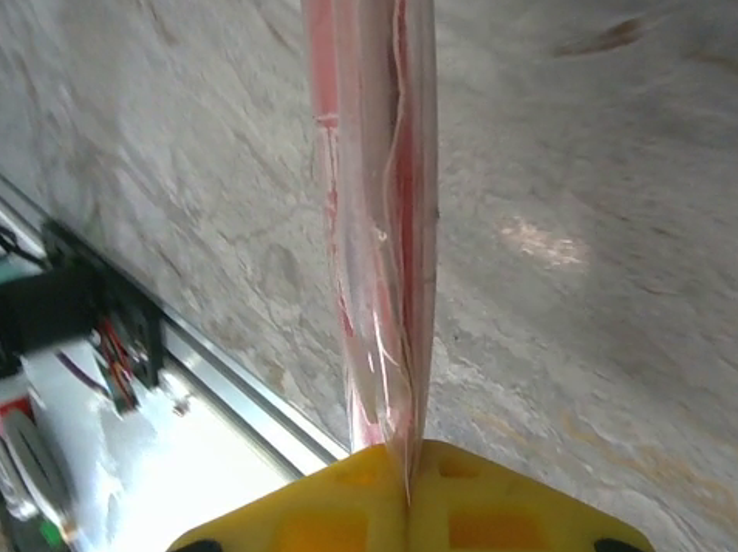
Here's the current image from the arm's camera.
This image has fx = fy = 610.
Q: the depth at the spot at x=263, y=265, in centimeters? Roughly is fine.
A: 30
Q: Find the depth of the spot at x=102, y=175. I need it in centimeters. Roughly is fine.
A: 42
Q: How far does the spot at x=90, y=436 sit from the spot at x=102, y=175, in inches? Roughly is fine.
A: 14
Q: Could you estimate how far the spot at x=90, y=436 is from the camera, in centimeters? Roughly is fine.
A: 65
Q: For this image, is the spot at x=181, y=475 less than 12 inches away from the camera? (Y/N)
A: N
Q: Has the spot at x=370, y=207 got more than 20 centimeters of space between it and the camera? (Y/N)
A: N
